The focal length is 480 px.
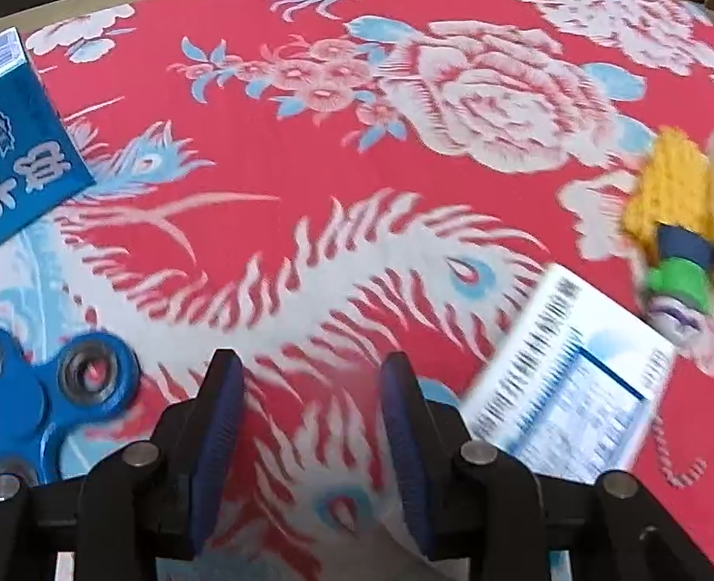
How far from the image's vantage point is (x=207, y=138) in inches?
6.90

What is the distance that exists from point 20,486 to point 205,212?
0.375 feet

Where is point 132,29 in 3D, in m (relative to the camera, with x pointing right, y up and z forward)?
(-0.124, 0.144, 0.215)

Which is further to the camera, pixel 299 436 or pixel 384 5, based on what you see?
pixel 384 5

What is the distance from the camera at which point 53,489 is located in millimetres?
70

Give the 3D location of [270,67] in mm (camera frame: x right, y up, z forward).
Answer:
(-38, 101, 197)

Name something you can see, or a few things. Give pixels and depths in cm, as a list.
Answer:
- white printed box (568, 389): 11.5 cm
- red flowered tablecloth (293, 164): 17.0 cm
- blue fidget spinner (45, 389): 11.8 cm
- green-capped tube (681, 284): 13.1 cm
- yellow sponge (673, 187): 15.3 cm

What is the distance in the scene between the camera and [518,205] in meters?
0.165

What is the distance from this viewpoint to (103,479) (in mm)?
69

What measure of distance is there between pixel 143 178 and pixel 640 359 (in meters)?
0.181

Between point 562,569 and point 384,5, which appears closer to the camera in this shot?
point 562,569

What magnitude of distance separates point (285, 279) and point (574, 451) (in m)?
0.099

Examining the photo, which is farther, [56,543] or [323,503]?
[323,503]

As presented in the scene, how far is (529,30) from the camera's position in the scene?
22.2 cm

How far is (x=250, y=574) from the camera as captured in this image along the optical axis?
10.8cm

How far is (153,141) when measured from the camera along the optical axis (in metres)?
0.174

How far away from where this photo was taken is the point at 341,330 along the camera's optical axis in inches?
5.57

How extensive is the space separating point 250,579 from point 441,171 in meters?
0.148
